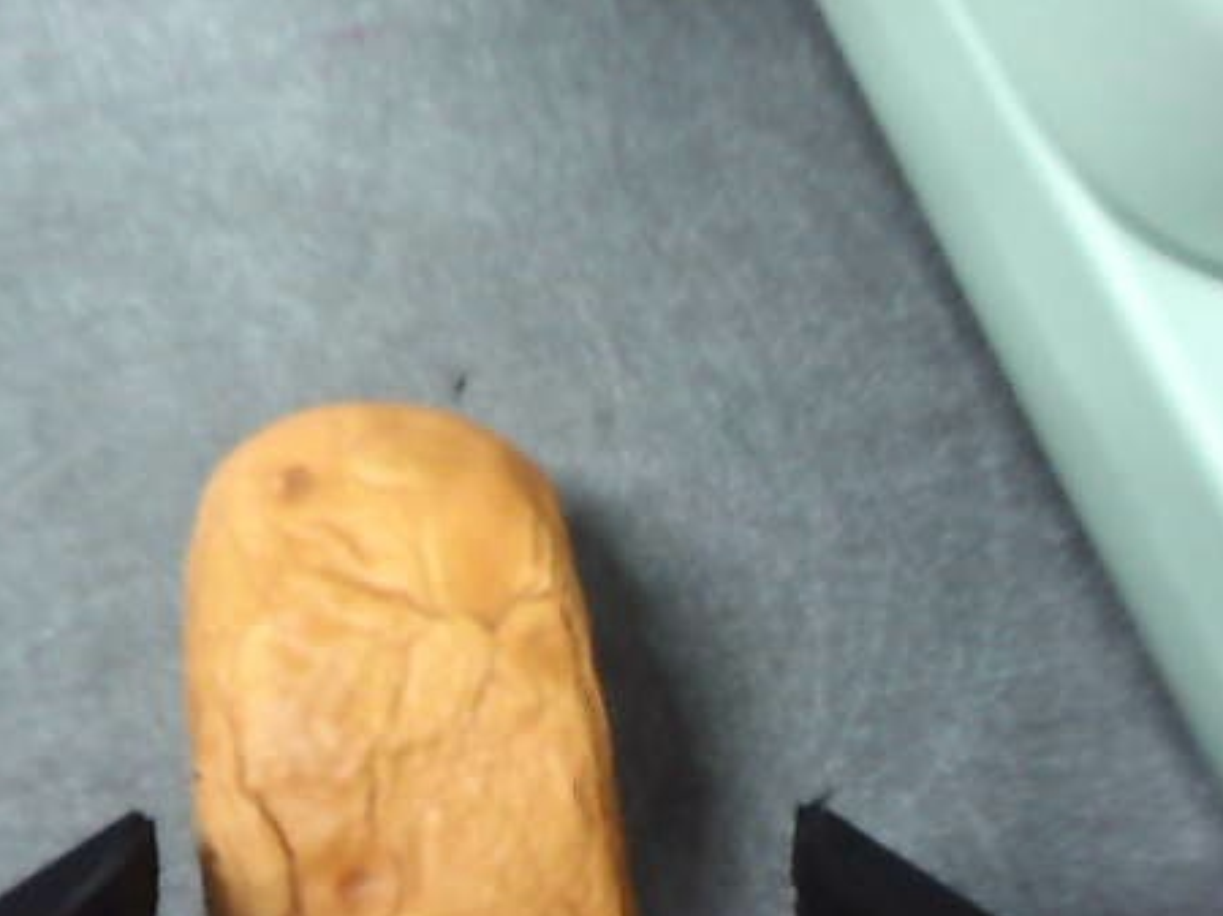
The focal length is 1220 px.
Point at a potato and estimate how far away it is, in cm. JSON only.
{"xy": [411, 805], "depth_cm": 12.0}
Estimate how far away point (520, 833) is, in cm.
12.0
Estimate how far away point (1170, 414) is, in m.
0.12
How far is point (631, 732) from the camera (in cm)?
16.8
